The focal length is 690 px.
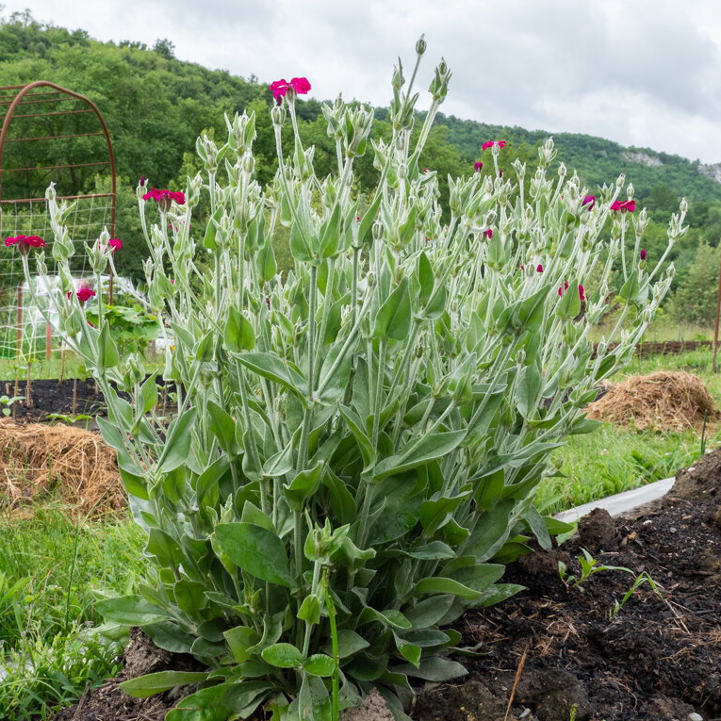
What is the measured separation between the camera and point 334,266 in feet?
4.71

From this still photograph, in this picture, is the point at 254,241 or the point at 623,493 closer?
the point at 254,241

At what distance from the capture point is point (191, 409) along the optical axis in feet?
5.04

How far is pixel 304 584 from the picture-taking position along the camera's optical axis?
1.53 meters

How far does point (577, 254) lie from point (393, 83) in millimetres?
805

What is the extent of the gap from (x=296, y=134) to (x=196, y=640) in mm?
1248

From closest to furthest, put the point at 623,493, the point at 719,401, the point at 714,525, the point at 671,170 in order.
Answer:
the point at 714,525
the point at 623,493
the point at 719,401
the point at 671,170

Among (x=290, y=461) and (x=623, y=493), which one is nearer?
(x=290, y=461)

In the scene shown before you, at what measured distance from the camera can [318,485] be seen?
1.47m

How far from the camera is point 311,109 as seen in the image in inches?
1637

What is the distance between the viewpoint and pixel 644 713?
1702 millimetres

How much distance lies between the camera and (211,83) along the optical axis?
148 ft

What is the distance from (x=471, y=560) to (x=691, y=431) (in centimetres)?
408

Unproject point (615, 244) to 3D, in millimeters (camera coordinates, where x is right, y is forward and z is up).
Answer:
(784, 2105, 356)

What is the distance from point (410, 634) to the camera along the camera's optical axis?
1.72 metres

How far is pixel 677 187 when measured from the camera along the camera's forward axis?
45164 mm

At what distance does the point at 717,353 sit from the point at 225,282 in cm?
1008

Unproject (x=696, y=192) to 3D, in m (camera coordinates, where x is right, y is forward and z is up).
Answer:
(22.86, 46.57, 11.40)

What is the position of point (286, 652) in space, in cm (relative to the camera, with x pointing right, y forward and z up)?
(-15, 141, -60)

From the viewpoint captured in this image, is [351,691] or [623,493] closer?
[351,691]

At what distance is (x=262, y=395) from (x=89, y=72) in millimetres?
43817

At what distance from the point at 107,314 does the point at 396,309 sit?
4221 mm

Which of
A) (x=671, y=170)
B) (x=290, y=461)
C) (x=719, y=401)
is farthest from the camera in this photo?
(x=671, y=170)
